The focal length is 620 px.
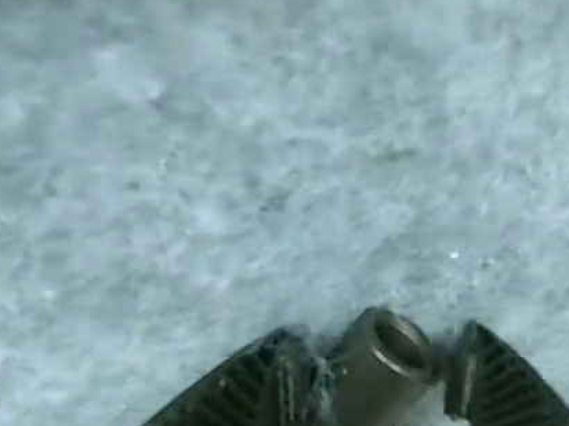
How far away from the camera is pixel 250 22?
8.9 cm

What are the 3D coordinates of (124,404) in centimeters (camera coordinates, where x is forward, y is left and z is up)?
(12.7, 3.1, -3.8)

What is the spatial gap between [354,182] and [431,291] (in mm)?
27

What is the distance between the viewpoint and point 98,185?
0.102 m

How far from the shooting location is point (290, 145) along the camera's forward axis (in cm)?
9.8

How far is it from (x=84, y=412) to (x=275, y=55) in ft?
0.267

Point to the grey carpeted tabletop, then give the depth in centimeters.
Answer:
[178,99], 9.5 centimeters

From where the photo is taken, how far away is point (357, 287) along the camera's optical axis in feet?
0.365

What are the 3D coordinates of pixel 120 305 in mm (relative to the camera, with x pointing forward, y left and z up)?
(114, 29, -16)

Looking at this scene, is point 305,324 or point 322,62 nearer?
point 322,62

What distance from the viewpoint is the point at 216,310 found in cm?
11.4

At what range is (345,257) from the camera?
108 millimetres

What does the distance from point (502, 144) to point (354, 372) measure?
0.046 m

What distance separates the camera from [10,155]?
100mm

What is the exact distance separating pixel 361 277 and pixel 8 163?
59 millimetres

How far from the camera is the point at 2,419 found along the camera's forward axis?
0.424 ft

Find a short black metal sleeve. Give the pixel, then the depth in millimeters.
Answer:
(358, 407), 107 millimeters
